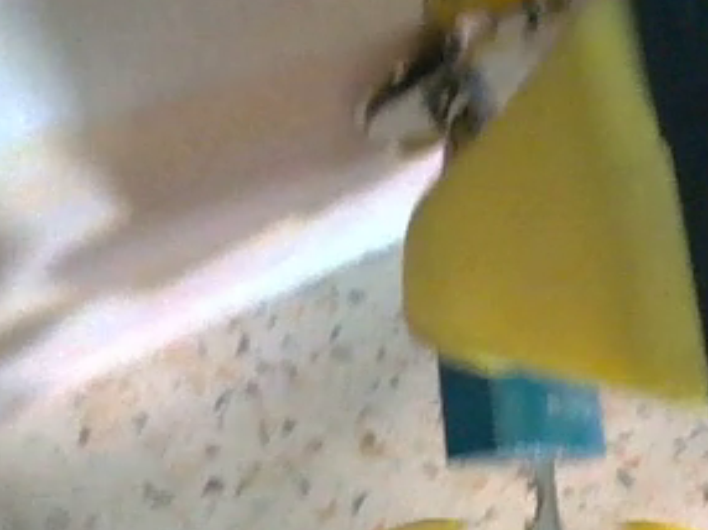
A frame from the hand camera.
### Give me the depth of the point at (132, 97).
Around 8.0 centimetres.

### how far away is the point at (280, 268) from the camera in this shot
Around 14.2 centimetres.

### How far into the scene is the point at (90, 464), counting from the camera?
Around 13.7 centimetres.

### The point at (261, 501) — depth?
Around 13.9 centimetres.

